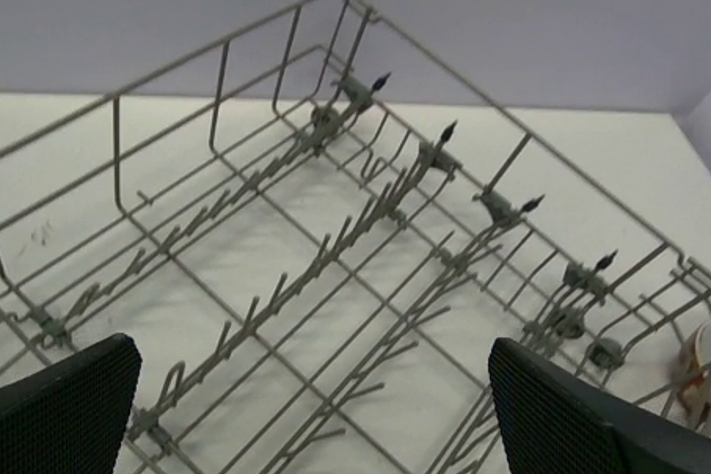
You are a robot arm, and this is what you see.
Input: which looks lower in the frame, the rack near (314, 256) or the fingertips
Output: the fingertips
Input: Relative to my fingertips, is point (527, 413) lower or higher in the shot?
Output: lower
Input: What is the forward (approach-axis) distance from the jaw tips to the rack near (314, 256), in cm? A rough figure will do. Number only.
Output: 30
